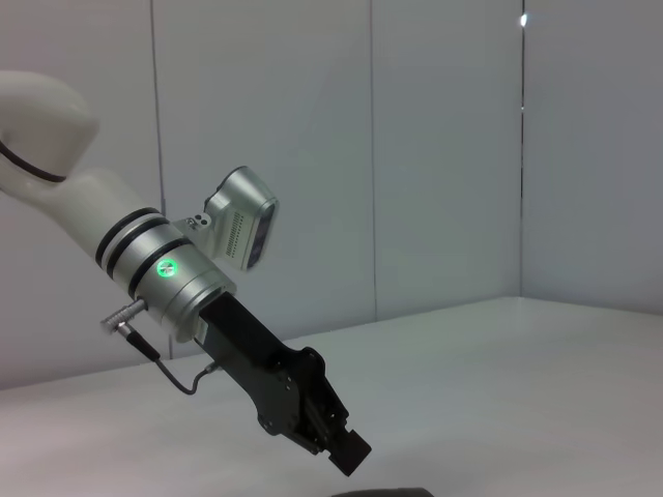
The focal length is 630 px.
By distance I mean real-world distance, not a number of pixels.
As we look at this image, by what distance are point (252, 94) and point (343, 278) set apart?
13.50 inches

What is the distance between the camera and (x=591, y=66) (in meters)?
1.18

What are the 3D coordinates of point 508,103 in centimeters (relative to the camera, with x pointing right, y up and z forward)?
(34.7, 30.1, 128.6)

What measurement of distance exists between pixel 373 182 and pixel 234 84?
0.991 feet

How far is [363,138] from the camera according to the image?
1.09 m

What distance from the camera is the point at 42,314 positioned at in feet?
2.70

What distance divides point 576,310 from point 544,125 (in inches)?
14.76

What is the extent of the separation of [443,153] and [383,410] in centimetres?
66.5

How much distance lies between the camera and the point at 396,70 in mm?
1121

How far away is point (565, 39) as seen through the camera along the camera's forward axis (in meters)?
1.22

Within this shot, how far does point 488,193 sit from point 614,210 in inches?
9.32

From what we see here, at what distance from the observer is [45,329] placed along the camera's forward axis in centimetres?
82.4

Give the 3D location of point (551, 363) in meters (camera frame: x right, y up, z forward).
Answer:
(0.276, -0.146, 0.814)

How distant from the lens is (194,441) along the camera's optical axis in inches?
23.24

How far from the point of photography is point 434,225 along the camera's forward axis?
1.20 meters

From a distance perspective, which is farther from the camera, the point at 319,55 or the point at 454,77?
the point at 454,77

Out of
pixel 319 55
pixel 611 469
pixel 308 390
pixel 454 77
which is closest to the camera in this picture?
pixel 308 390

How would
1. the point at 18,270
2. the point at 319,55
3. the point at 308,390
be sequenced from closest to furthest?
the point at 308,390 < the point at 18,270 < the point at 319,55

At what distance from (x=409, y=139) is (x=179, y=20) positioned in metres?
0.45

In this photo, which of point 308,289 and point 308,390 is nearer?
point 308,390

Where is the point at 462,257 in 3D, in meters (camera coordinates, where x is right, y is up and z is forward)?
(0.249, -0.014, 1.249)

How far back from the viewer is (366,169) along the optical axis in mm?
1100

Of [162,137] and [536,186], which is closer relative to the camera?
[162,137]
